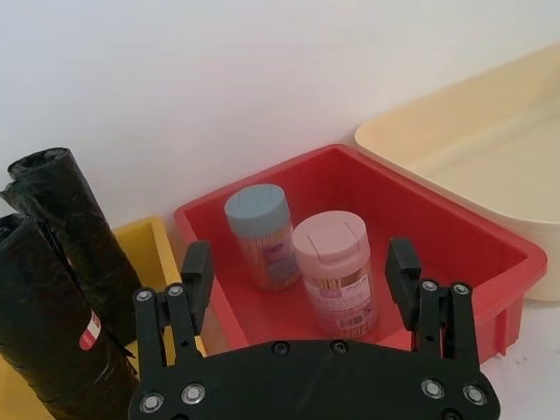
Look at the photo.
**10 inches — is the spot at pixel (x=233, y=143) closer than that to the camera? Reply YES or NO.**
NO

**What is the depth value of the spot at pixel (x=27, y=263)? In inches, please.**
Approx. 7.7 inches

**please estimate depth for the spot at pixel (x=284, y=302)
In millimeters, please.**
Approx. 351 millimeters

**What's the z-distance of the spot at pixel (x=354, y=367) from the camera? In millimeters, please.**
Approx. 108 millimeters

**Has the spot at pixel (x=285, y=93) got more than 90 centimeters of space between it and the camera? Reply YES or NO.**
NO

